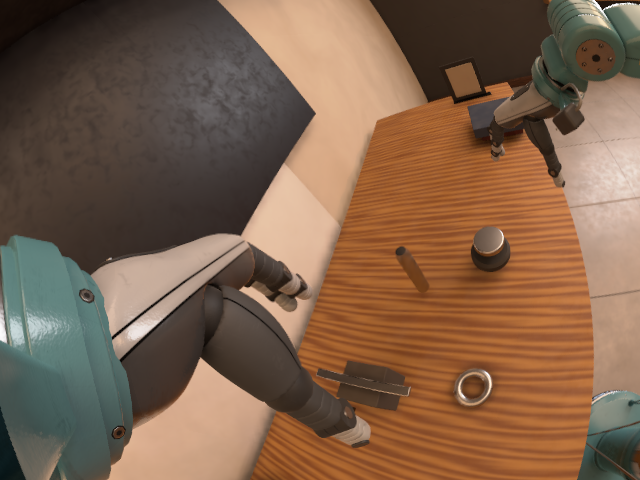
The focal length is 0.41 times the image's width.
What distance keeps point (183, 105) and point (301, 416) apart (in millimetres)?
634

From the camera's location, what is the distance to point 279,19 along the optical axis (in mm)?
828

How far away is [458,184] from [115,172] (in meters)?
0.85

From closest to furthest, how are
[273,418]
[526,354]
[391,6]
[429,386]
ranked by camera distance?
[526,354], [429,386], [273,418], [391,6]

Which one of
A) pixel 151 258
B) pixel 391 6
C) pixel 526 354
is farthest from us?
pixel 391 6

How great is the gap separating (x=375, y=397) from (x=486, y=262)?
1.083ft

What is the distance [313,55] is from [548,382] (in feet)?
4.44

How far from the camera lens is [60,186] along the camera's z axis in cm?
29.2

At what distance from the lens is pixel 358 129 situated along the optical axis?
46.62 inches

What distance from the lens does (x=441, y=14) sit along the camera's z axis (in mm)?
1779

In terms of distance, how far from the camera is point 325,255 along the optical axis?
0.84 m

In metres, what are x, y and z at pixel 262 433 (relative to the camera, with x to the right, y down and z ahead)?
(-0.155, 0.520, 0.560)

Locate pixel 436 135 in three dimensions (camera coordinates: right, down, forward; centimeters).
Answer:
(44.5, -39.9, 88.0)

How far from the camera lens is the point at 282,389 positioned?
8.4cm

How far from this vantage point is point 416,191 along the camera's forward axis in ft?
2.54

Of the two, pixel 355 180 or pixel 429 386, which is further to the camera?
pixel 355 180

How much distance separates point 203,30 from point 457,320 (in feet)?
3.21

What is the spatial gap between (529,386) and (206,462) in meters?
0.70

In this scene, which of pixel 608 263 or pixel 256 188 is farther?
pixel 608 263

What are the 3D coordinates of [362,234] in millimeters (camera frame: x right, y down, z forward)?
(132, -17, 808)

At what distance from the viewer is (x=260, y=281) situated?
15.7 centimetres

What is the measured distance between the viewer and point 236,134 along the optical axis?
0.61 m

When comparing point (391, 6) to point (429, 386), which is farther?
point (391, 6)
